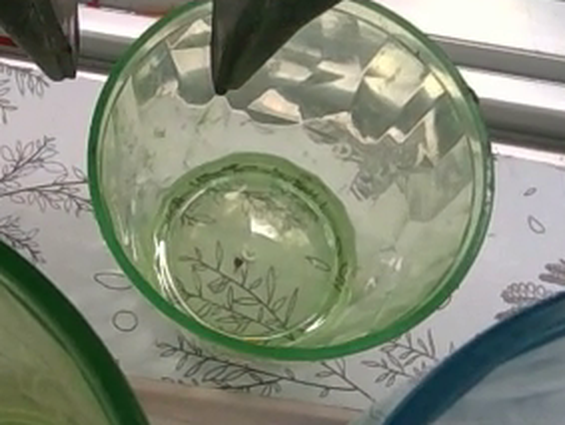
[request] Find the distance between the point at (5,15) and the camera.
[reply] approximately 4.0 inches
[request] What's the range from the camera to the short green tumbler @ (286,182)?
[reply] approximately 7.2 inches
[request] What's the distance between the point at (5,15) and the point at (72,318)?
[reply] approximately 2.1 inches
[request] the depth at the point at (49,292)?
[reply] approximately 2.7 inches
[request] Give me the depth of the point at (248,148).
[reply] approximately 7.1 inches
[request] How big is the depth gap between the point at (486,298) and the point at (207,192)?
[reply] approximately 1.6 inches
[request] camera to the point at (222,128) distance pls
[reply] approximately 6.9 inches
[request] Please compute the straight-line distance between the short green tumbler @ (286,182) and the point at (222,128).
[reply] approximately 0.8 inches
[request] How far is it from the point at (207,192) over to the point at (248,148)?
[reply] approximately 0.6 inches
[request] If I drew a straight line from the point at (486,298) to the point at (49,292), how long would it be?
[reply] approximately 6.9 inches
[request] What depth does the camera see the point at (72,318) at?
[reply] approximately 2.7 inches
